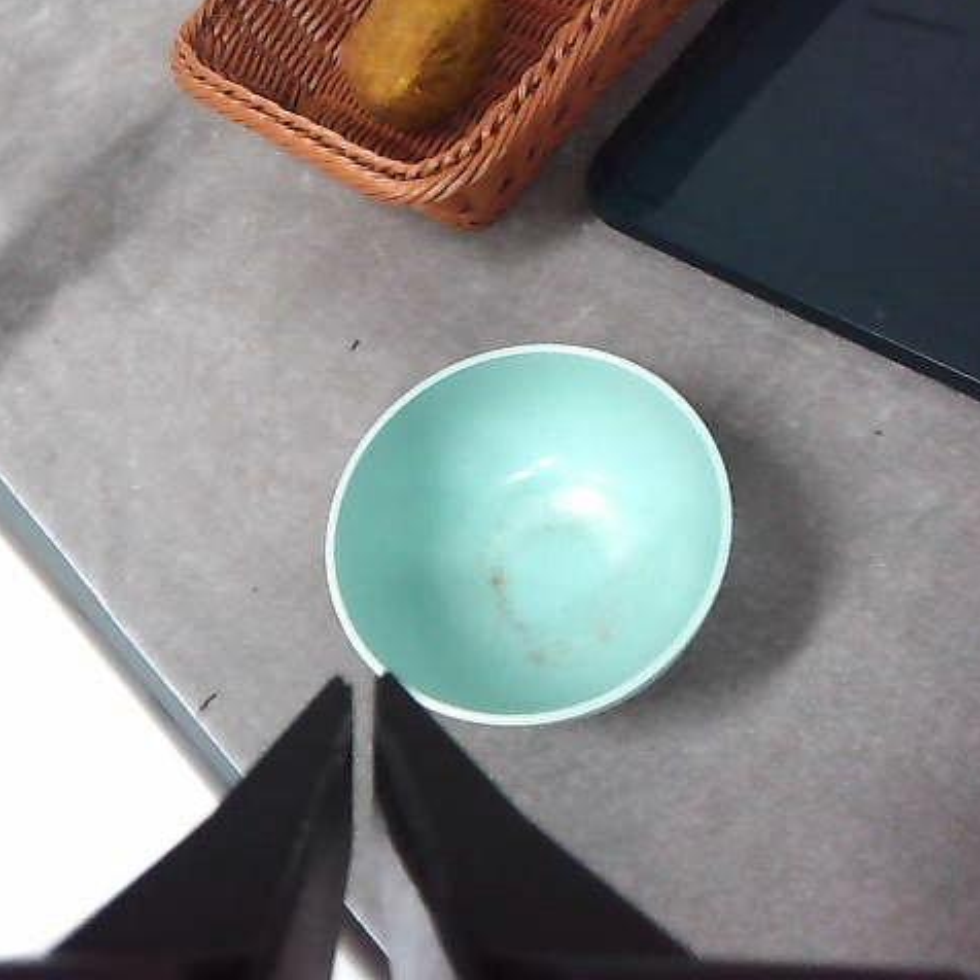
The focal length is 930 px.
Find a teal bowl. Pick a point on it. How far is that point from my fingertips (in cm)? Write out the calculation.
Where the fingertips would meet: at (365, 706), depth ≈ 12.3 cm
Teal bowl: at (532, 517), depth ≈ 32.9 cm
Ahead = object depth - fingertip depth = 32.9 - 12.3 = 20.6 cm
Right of the fingertips ≈ 6.1 cm
Down from the fingertips ≈ -1.7 cm
Straight-line distance = √(ahead² + right² + down²) = √(20.6² + 6.1² + (-1.7)²) = 21.6 cm
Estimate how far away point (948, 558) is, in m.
0.274
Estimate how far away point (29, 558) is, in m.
0.418
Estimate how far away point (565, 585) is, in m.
0.315
